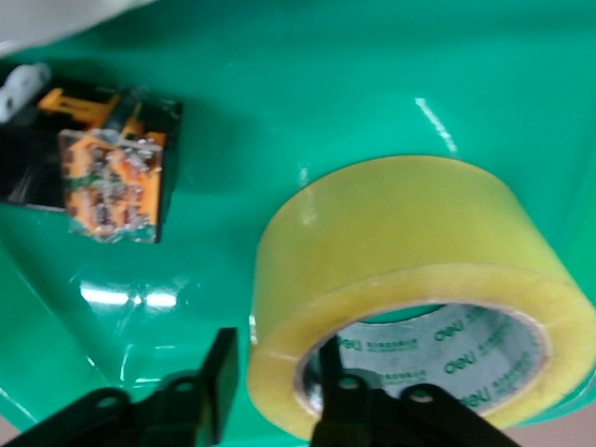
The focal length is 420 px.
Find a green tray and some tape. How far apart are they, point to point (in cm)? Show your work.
Green tray: at (316, 53), depth ≈ 11.5 cm
Tape: at (388, 235), depth ≈ 11.2 cm
Offset across the image ≈ 5.4 cm
Depth offset = 11.5 - 11.2 = 0.3 cm
Straight-line distance = √(offset across the image² + depth offset²) = √(5.4² + 0.3²) = 5.4 cm
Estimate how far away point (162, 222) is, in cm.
11.7
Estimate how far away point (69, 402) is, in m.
0.189
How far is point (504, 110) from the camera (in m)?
0.128
